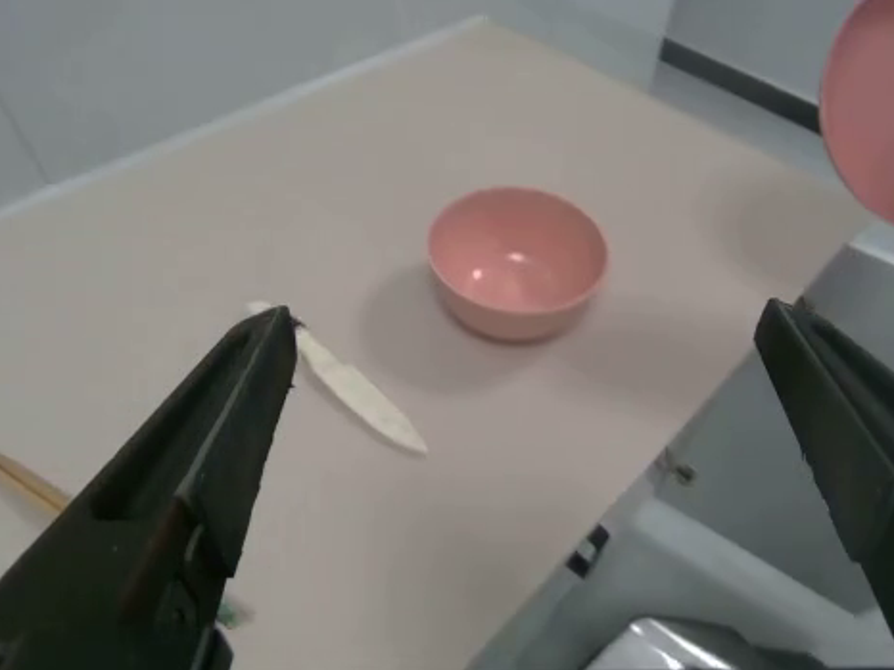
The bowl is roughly 5.5 in across.
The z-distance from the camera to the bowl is 22.5 in.
